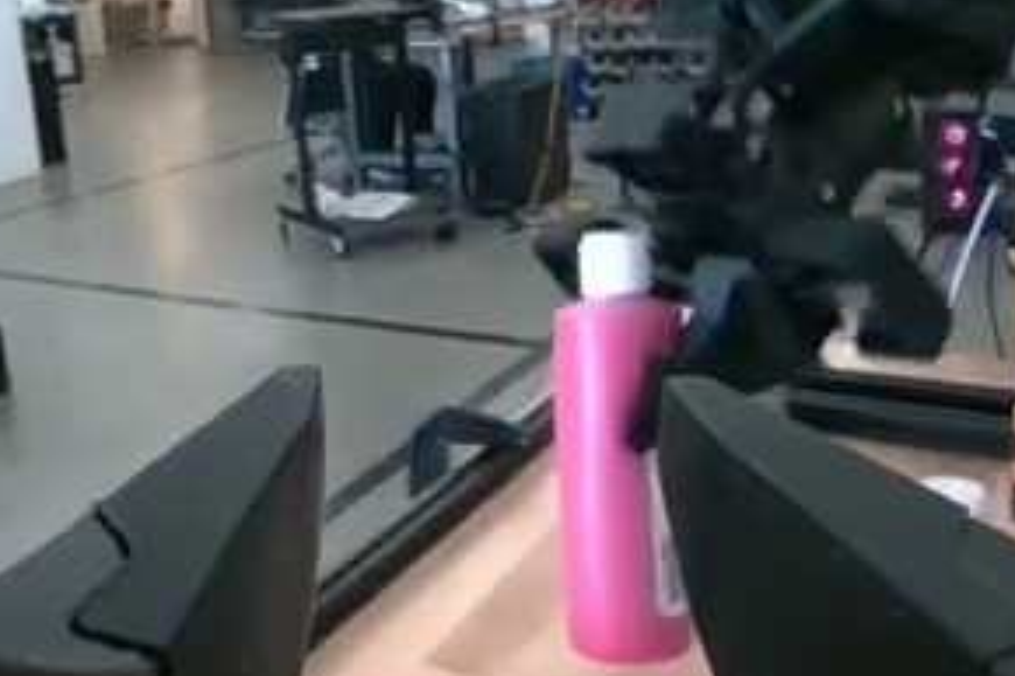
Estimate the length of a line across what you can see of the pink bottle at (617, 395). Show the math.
True size: about 15.4 cm
Opposite edges: (612, 232), (627, 662)
Size in the image = sqrt((627 - 612)^2 + (662 - 232)^2) = 430 px
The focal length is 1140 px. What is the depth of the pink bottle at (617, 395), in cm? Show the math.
Depth = focal length * true size / size in the image = 1140 * 15.4 / 430 = 40.8 cm
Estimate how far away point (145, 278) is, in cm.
381.5
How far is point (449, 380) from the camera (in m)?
2.73
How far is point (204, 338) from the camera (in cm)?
325.4
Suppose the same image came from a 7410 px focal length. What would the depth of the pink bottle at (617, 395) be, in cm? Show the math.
Depth = focal length * true size / size in the image = 7410 * 15.4 / 430 = 265.4 cm
